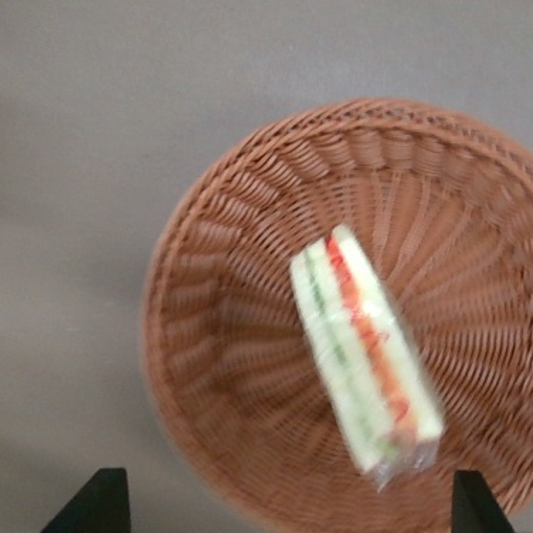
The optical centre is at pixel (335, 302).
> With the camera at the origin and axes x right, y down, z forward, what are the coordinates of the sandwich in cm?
(1.8, 2.5, 30.1)
